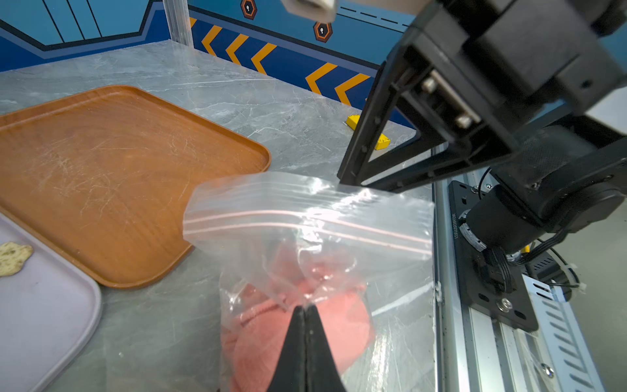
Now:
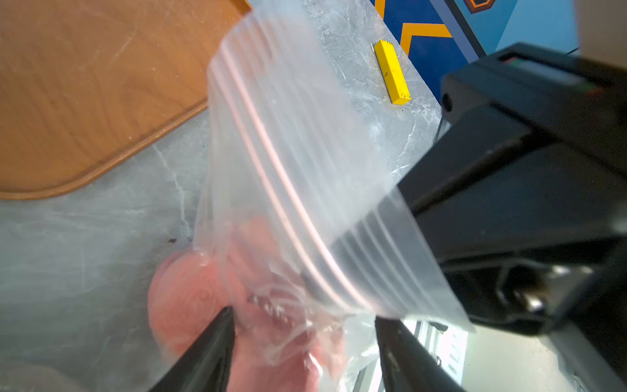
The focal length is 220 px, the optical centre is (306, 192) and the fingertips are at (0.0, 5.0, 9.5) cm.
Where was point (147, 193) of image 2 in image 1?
[207, 268]
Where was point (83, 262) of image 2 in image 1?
[173, 323]
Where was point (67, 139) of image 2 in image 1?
[160, 249]
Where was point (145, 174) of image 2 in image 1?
[204, 257]
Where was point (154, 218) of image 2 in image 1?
[213, 283]
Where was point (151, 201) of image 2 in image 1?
[210, 272]
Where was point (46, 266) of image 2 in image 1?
[153, 329]
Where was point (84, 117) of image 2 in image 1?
[167, 233]
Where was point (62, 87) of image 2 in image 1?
[155, 222]
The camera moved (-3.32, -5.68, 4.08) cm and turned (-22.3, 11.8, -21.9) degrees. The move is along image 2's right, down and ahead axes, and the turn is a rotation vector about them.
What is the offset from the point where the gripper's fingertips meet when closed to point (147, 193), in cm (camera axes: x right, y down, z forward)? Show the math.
Same point in image 1: (207, 268)
Lens distortion: small, but non-square pixels can throw off triangulation
Estimated depth ≈ 14.1 cm
Right of the camera = (x − centre x) × depth ÷ focal length = (147 − 306) × 14.1 ÷ 220 = -10.2 cm
Down from the camera = (y − centre y) × depth ÷ focal length = (193 − 192) × 14.1 ÷ 220 = 0.1 cm
From the fingertips = (right, down, depth) − fingertips = (-10.2, 0.1, 14.1) − (0.0, 5.0, 9.5) = (-10.2, -4.9, 4.6) cm
Between the fingers? no
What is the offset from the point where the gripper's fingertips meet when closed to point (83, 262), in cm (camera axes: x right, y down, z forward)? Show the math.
Same point in image 1: (173, 323)
Lens distortion: small
Without the rotation = (173, 323) rotated by (22.3, -11.8, 21.9) degrees = (93, 171)
Shift in y = 171 − 262 = -91 px
Pixels from centre = 171 − 192 = -21 px
Depth = (focal length × move down − pixels from centre × move ahead) ÷ shift = (220 × (-5.68) − (-21) × 4.08) ÷ (-91) = (-1249.6 − (-85.68)) ÷ (-91) = -1163.92 ÷ (-91) = 12.8 cm
Right of the camera ≈ -13.1 cm
Down from the camera ≈ 3.8 cm
From the fingertips = (right, down, depth) − fingertips = (-13.1, 3.8, 12.8) − (0.0, 5.0, 9.5) = (-13.1, -1.2, 3.3) cm
Between the fingers? no
